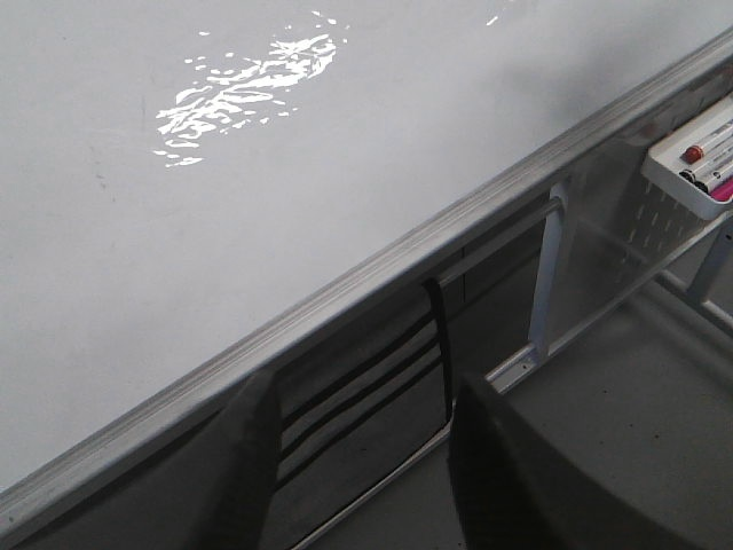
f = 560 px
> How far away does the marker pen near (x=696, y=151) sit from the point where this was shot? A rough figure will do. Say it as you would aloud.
Fifty-three centimetres
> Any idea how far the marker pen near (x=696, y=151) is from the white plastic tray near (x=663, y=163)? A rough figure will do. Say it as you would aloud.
Four centimetres
